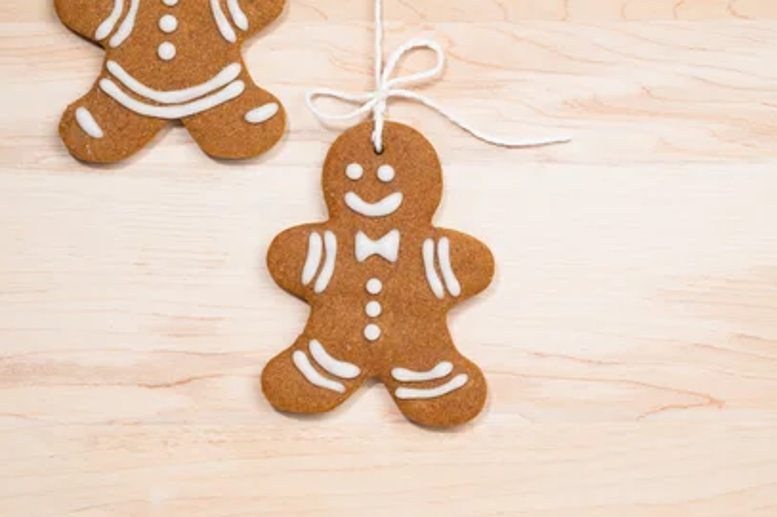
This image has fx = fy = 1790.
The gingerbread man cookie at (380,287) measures 61 millimeters across.
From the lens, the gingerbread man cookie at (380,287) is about 533 millimeters away.
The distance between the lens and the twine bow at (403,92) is 543 millimeters.
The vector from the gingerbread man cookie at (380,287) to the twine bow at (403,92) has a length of 60 millimeters.
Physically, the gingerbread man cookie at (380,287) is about 87 millimeters in length.
